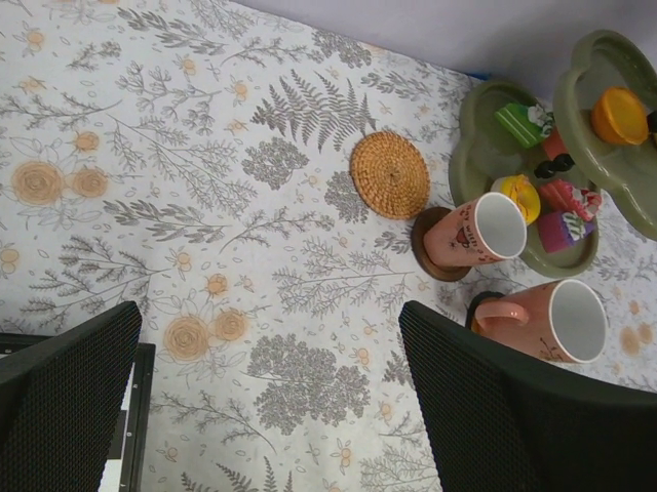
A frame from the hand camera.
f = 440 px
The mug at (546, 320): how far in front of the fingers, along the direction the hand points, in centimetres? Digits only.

13.3

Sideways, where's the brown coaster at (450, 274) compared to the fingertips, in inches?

7.9 right

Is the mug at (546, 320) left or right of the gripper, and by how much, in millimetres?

254 right

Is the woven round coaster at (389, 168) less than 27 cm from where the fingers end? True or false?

False

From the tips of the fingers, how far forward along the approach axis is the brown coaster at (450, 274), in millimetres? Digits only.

224

